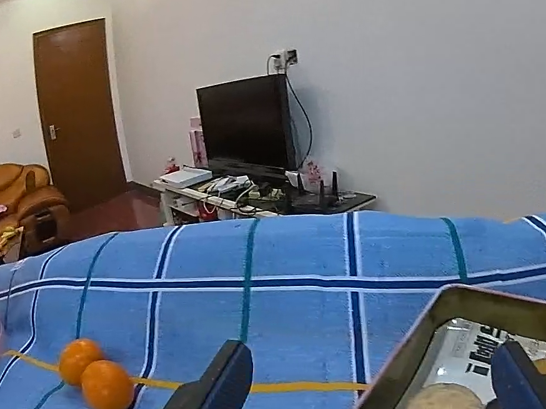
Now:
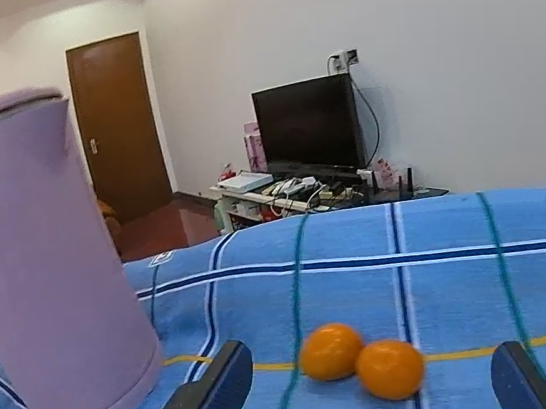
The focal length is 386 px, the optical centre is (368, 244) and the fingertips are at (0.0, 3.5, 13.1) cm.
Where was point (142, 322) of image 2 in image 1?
out of view
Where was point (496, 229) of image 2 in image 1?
[251, 260]
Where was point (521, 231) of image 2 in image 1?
[281, 265]
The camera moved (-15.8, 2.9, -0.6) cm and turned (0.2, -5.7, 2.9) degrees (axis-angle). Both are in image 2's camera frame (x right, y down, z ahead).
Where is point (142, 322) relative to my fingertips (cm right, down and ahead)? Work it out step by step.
In image 1: out of view, so can't triangulate
Depth ≈ 25.6 cm
Right of the camera ≈ -17.5 cm
Down from the camera ≈ 6.0 cm
Offset = (right, down, depth) - fingertips = (-17.5, 6.0, 25.6) - (0.0, 3.5, 13.1) = (-17.5, 2.5, 12.5) cm
Between the fingers? no
